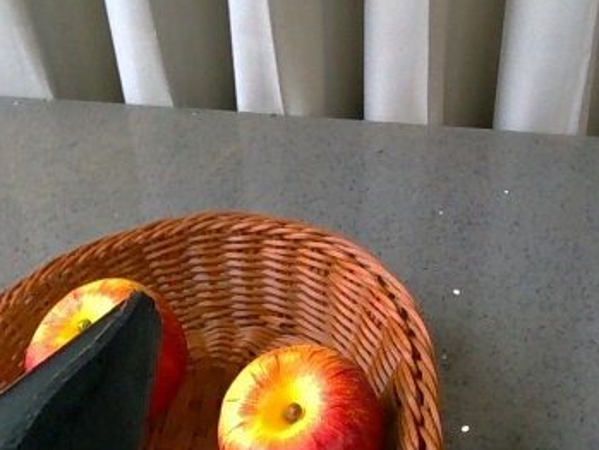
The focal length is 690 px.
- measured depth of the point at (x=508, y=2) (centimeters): 58.8
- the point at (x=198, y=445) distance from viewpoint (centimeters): 35.4
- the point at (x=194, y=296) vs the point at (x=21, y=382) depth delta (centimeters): 34.3
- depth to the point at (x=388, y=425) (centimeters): 30.9
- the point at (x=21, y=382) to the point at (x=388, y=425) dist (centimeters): 24.8
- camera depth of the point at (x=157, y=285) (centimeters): 41.9
